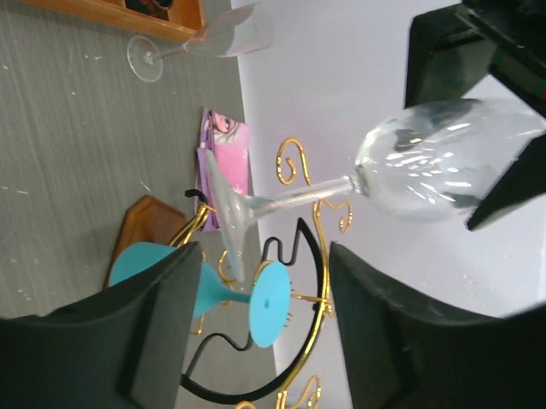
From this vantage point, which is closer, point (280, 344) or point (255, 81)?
point (255, 81)

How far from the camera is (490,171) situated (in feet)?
0.549

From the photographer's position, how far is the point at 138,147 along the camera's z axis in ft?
1.655

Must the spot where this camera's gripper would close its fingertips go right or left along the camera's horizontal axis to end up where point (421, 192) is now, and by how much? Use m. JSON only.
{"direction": "right", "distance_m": 0.082}

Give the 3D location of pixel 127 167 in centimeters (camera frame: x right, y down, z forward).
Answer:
(-20.5, -6.0, 48.7)

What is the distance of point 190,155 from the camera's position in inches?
24.05

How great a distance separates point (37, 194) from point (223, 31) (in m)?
0.296

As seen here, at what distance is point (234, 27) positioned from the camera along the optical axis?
41.3 centimetres

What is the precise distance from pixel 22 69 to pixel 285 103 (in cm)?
50.6

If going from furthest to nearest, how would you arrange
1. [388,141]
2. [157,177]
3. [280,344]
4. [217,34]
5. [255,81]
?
[280,344] > [255,81] > [157,177] > [217,34] > [388,141]

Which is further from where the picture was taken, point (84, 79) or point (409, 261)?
point (409, 261)

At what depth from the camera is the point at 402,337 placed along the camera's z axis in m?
0.065

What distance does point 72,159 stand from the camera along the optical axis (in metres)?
0.414

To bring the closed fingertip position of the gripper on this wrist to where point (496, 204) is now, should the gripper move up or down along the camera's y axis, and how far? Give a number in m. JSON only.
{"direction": "up", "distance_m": 0.020}

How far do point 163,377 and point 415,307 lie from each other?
0.229ft

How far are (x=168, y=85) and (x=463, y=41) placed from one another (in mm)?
486

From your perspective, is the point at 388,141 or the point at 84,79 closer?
the point at 388,141

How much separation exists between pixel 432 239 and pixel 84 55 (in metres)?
0.688

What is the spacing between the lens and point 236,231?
0.172 metres

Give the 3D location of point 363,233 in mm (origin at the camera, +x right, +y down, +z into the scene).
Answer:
(212, 57, 753)

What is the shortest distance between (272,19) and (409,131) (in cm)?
66.4

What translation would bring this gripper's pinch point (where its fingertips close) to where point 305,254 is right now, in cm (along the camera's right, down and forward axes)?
(9.4, 9.5, 67.6)

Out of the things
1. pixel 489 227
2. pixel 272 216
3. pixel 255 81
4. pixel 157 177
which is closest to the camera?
pixel 157 177

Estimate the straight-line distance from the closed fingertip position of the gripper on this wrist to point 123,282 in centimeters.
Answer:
6.6

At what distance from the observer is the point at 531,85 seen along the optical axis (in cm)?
13.7

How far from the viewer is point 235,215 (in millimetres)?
170

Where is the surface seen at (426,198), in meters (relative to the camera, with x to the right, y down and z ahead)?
(0.084, -0.005, 0.177)
